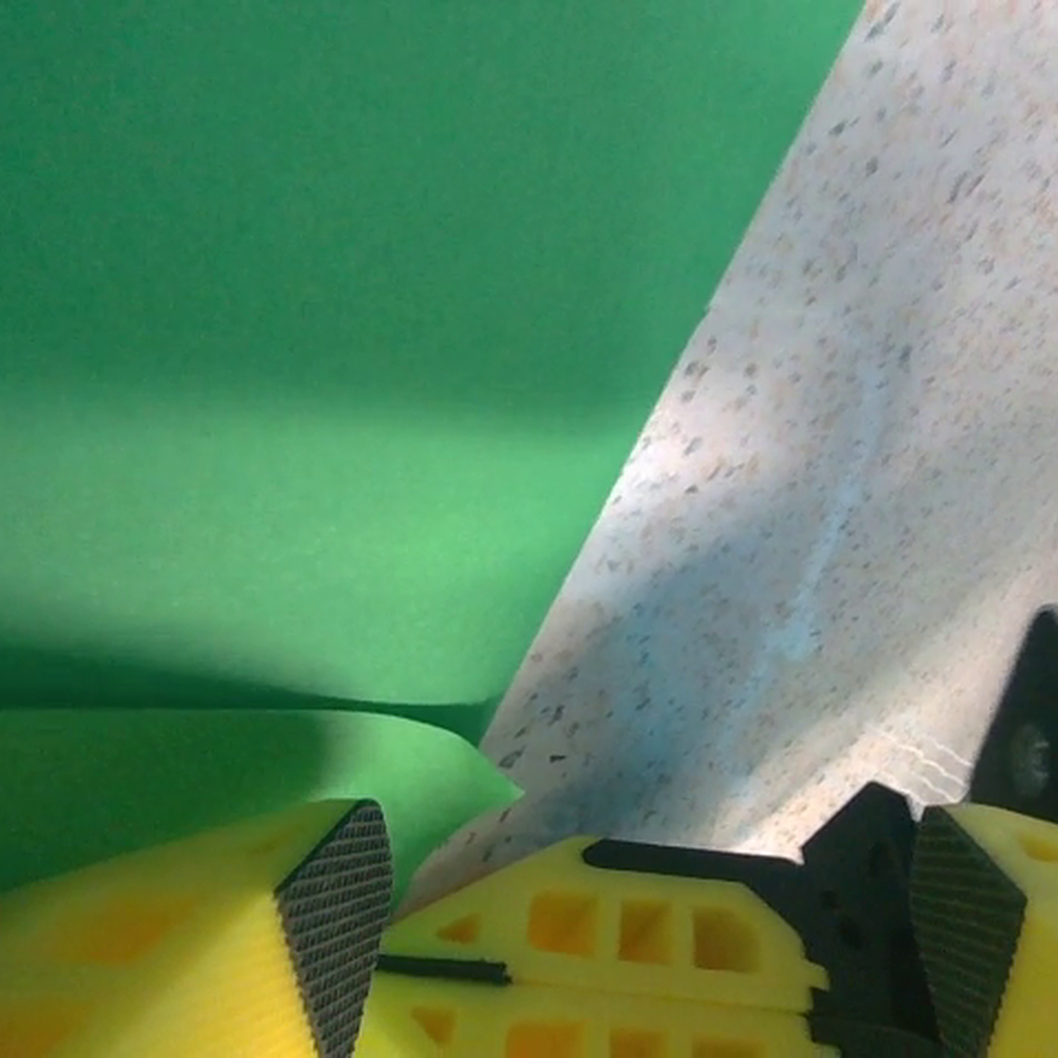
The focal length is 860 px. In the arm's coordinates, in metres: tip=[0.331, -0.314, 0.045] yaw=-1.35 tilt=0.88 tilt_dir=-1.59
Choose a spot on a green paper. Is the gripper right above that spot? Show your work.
Green paper: at (42, 792)
Spot straight below the gripper: (451, 689)
Offset right in the image ≈ -0.041 m
Offset up in the image ≈ 0.022 m, ignoring height (the point only appears below the landing spot because of the viewpoint)
Image right, in the arm's axes = (cos(yaw), sin(yaw)) = (cos(-1.35), sin(-1.35)) = (0.219, -0.976)
Image up, in the arm's axes = (-sin(yaw), cos(yaw)) = (0.976, 0.219)
Move = offset right × image right + offset up × image up = -0.041 × (0.219, -0.976) + 0.022 × (0.976, 0.219) = (0.012, 0.045) m
New position = tip + move = (0.331, -0.314) + (0.012, 0.045) = (0.343, -0.269) m
Length of the move = √(0.012² + 0.045²) = 0.047 m
Lined up (within 0.02 m)? 0.047 ≥ 0.02, so no
